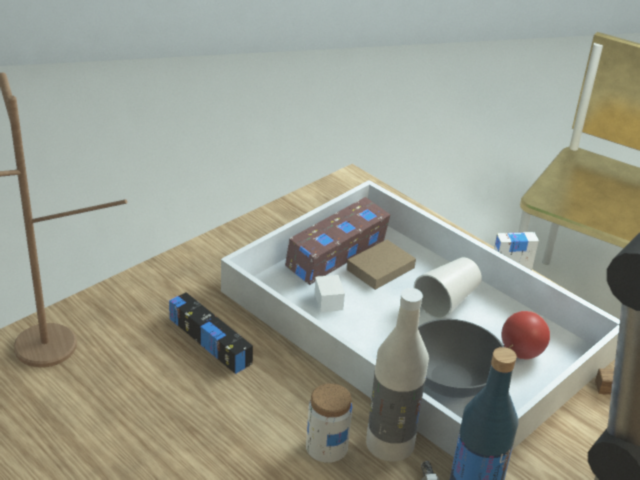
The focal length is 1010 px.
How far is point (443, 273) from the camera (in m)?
1.799
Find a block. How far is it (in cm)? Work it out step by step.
Pixel: (329, 293)
Edge pixels: (328, 276), (330, 310)
Apparent size = √((330 − 328)² + (310 − 276)²) = 34 px
True size ≈ 6.3 cm
Depth = focal length × true size ÷ apparent size = 1010 × 6.3 ÷ 34 = 187.1 cm
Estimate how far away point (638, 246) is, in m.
1.172
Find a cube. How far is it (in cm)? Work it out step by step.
Pixel: (604, 381)
Edge pixels: (602, 393), (605, 369)
Apparent size = √((605 − 602)² + (393 − 369)²) = 24 px
True size ≈ 4.2 cm
Depth = focal length × true size ÷ apparent size = 1010 × 4.2 ÷ 24 = 176.8 cm
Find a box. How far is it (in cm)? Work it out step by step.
Pixel: (336, 240)
Edge pixels: (289, 268), (384, 210)
Apparent size = √((384 − 289)² + (268 − 210)²) = 111 px
True size ≈ 22.4 cm
Depth = focal length × true size ÷ apparent size = 1010 × 22.4 ÷ 111 = 203.8 cm
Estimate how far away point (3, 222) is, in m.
3.486
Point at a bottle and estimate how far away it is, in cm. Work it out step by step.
Pixel: (488, 425)
Edge pixels: (464, 410), (518, 421)
Apparent size = √((518 − 464)² + (421 − 410)²) = 55 px
True size ≈ 7.3 cm
Depth = focal length × true size ÷ apparent size = 1010 × 7.3 ÷ 55 = 134.1 cm
